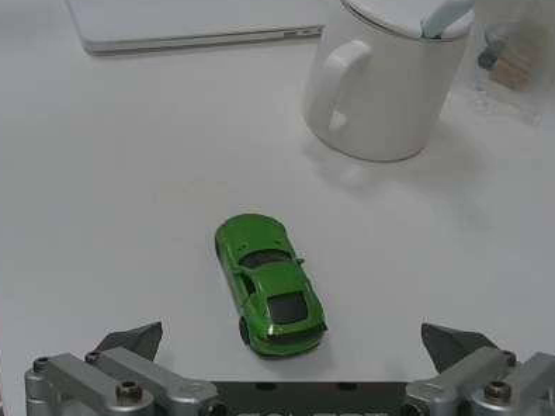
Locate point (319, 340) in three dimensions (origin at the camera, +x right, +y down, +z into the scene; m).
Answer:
(0.020, 0.062, 0.256)

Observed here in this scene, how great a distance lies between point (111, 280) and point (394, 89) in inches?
7.57

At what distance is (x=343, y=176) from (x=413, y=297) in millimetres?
93

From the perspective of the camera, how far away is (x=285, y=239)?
0.285 metres

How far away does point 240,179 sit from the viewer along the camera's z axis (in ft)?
1.095

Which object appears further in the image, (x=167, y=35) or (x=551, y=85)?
(x=551, y=85)

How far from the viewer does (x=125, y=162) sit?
12.85 inches

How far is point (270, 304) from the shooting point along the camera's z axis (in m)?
0.250

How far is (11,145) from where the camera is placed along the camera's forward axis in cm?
31.8

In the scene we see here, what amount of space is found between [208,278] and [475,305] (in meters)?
0.145

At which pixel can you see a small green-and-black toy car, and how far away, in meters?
(269, 284), 0.256 meters

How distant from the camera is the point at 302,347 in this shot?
251mm

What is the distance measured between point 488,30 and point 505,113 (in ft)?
0.365

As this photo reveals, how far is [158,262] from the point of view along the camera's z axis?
28.3 centimetres

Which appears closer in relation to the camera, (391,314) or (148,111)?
(391,314)

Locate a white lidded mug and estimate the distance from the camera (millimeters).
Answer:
(387, 65), 316 millimeters

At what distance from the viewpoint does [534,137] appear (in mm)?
422

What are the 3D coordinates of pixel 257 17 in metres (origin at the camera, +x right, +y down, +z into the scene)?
(-0.016, -0.155, 0.446)

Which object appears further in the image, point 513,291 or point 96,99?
point 96,99
